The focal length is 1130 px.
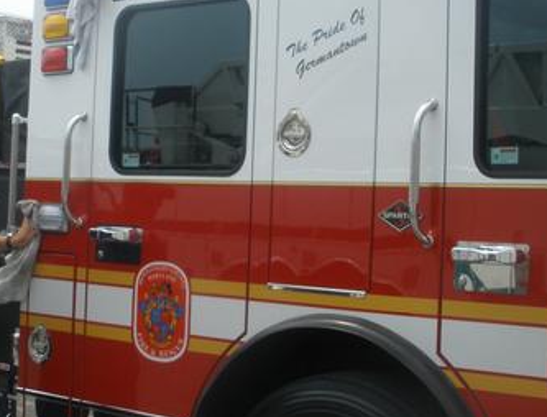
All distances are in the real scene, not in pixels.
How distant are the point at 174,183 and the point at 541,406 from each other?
168cm

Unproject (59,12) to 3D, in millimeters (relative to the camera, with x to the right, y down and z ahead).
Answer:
(-946, -870, 4940)

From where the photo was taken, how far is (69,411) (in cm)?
478

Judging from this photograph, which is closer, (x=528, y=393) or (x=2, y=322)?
(x=528, y=393)

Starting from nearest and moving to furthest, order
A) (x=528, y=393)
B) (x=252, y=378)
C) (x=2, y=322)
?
(x=528, y=393), (x=252, y=378), (x=2, y=322)

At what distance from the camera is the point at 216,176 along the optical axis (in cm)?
438

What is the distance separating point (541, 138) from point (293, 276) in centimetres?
102

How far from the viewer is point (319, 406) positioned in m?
4.00

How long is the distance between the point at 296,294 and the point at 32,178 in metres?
1.53

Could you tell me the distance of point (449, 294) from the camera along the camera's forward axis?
3.78m

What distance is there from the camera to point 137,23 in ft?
15.4

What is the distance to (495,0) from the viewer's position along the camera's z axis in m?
3.79

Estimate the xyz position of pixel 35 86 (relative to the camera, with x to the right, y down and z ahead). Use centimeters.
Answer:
(-107, -55, 503)

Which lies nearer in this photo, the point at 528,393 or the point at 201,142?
the point at 528,393

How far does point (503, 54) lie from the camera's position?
3.77 metres

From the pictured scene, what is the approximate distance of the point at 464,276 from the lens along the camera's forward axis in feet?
12.3

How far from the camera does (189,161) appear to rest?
14.8ft

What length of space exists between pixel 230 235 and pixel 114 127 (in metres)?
0.80

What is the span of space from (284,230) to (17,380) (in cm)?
158

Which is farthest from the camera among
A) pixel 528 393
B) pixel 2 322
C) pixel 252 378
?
pixel 2 322

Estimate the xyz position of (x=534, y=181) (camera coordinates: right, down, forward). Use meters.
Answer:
(0.83, -0.09, 3.66)

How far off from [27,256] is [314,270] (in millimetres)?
1479
